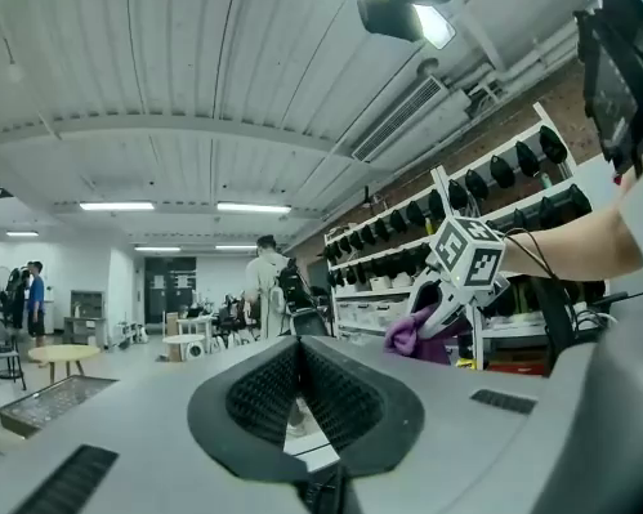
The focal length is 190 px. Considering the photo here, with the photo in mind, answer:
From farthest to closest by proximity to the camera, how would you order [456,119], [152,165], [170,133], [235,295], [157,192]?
[235,295], [157,192], [152,165], [456,119], [170,133]

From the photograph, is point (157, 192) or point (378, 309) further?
point (157, 192)

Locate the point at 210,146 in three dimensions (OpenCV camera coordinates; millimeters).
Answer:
(-1362, -1386, 1971)

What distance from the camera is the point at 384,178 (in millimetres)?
2892

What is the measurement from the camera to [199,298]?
4335 mm

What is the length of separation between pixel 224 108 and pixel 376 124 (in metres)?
1.74

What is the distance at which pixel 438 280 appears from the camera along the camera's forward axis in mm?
292

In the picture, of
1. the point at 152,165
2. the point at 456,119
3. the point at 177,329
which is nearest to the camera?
the point at 456,119

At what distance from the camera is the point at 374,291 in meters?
2.43

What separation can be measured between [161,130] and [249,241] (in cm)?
371.5

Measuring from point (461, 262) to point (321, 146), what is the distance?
7.934 feet

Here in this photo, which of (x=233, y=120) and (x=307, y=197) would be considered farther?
(x=307, y=197)

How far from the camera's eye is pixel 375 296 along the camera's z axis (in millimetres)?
2501

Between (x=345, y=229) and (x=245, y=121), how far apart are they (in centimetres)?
201.4

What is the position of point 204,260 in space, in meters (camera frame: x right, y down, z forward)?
(-2.998, 0.134, 4.479)

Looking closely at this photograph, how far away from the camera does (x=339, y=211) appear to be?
12.892 ft

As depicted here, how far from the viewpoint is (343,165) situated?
9.622 ft

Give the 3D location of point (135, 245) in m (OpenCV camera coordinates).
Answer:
(-4.682, -0.219, 3.674)

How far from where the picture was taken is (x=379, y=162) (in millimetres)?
2443

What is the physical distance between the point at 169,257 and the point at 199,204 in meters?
2.19

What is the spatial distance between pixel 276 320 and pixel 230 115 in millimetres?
2081

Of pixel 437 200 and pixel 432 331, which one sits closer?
pixel 432 331

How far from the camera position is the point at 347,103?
5.810ft
